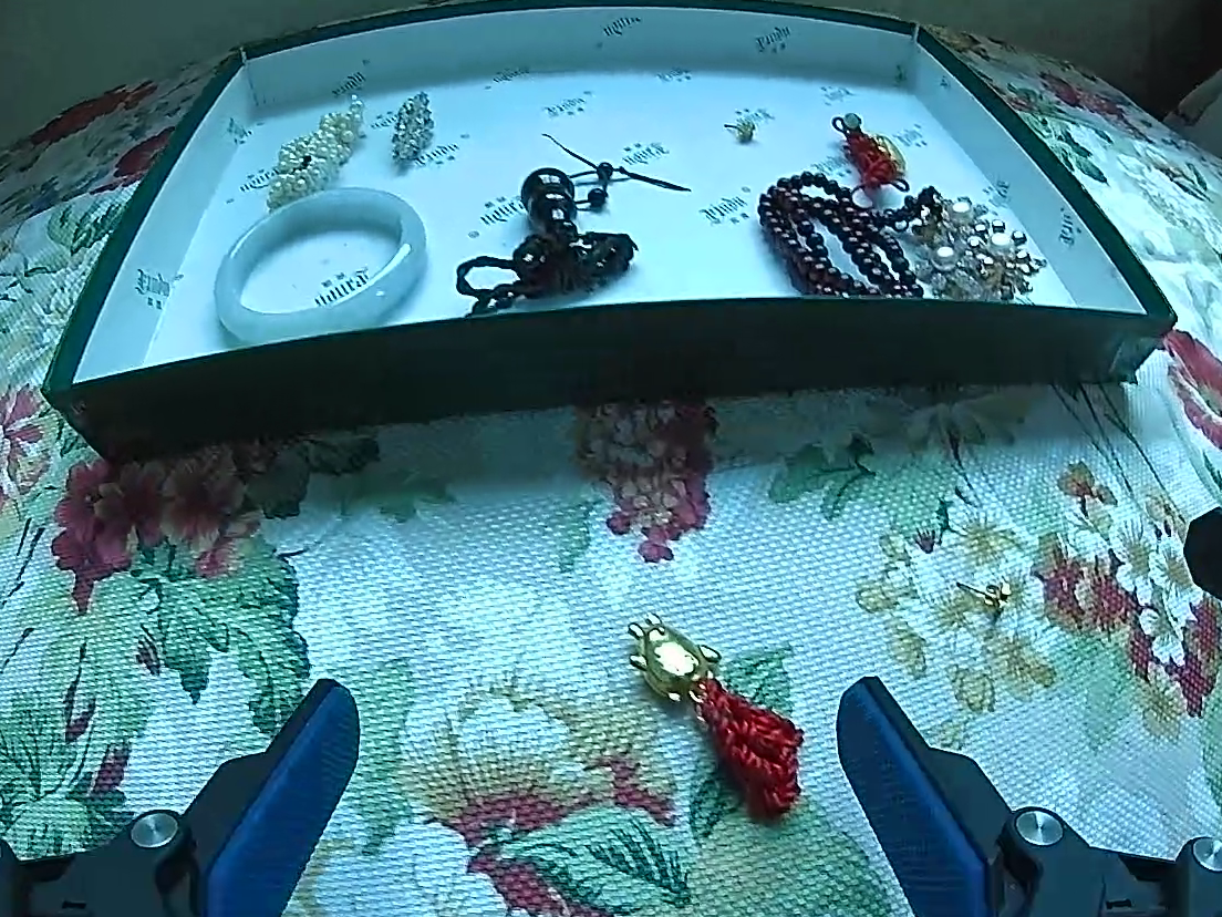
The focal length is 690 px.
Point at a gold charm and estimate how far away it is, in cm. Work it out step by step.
Pixel: (664, 656)
Opposite edges: (635, 642), (703, 682)
Span in pixels = sqrt((703 - 635)^2 + (682 - 642)^2) = 79 px
Actual span ≈ 1.6 cm
Depth = focal length * actual span / span in pixels = 690 * 1.6 / 79 = 14.0 cm
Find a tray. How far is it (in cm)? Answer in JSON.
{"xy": [640, 81], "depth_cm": 25.7}
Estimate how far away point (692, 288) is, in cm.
19.1
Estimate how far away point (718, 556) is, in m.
0.152
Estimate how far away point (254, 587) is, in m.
0.146
